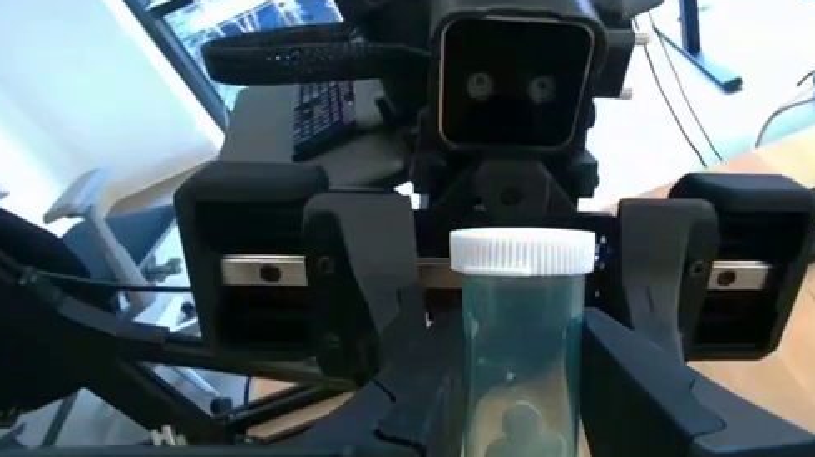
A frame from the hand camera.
**Question:** what's the real distance the white cap at pixel 493,250 to the small cylindrical bottle at pixel 523,266
No need to be exact. Spell it out.
**Answer:** Six millimetres

**Question:** Compute the real length of the white cap at pixel 493,250. No need to be exact. Spell it out.
**Answer:** Twenty-five millimetres

